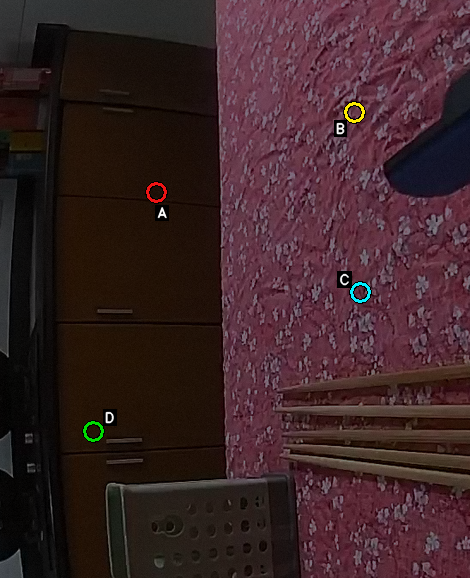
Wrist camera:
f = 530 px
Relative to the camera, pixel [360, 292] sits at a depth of thirty-five centimetres.
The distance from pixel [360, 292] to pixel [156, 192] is one hundred forty-seven centimetres.
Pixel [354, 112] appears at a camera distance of thirty-seven centimetres.
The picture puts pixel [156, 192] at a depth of one hundred seventy-five centimetres.
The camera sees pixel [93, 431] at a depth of one hundred forty-four centimetres.
